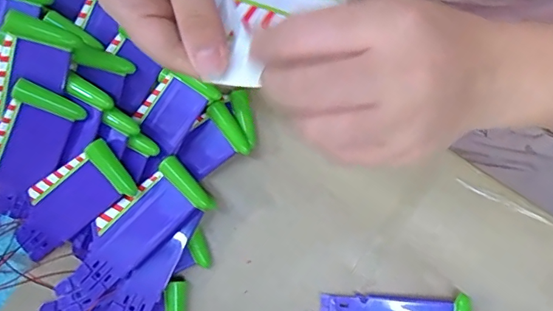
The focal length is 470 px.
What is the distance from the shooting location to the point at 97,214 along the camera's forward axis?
0.288m

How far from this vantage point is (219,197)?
0.300 m

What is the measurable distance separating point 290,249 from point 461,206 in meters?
0.113

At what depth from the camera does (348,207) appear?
11.80 inches

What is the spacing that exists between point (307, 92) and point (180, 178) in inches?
5.40

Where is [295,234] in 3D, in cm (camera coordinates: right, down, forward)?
(1.3, 5.1, 29.9)

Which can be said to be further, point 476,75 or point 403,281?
point 403,281

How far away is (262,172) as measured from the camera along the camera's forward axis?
306 mm

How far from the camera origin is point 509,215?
293 millimetres

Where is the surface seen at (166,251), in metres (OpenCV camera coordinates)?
(-0.065, 0.057, 0.281)

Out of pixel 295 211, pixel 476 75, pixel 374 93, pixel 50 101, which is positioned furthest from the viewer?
pixel 295 211

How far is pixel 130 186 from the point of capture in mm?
282

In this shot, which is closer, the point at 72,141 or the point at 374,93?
the point at 374,93

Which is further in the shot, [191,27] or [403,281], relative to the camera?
[403,281]

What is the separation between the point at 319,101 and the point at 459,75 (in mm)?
65

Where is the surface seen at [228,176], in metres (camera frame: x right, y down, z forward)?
(-0.031, 0.014, 0.304)

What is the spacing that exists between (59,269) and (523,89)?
27.3cm

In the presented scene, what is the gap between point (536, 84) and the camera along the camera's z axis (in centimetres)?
21.1

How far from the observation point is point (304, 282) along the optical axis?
293 millimetres

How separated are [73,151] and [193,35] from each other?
12.0 cm

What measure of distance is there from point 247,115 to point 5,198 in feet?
0.517

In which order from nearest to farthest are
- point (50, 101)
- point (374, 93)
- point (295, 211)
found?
1. point (374, 93)
2. point (50, 101)
3. point (295, 211)

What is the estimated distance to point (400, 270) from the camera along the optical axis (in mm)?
289
